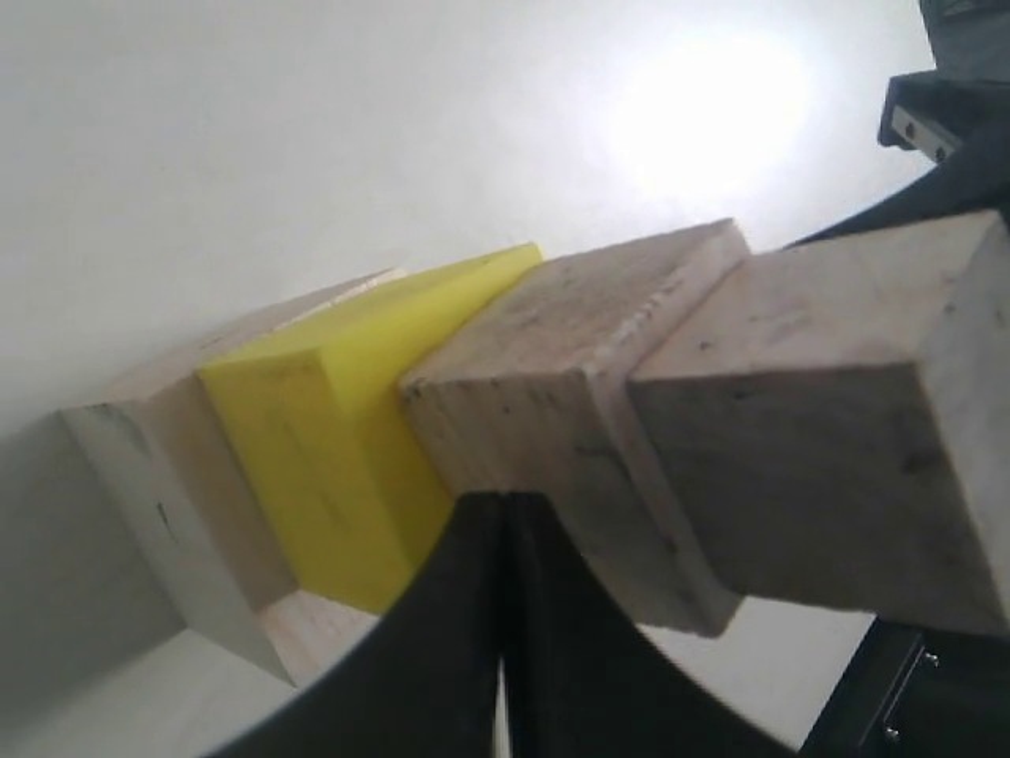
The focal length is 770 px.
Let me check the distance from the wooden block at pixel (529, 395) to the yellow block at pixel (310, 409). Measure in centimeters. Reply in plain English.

Around 5.2 cm.

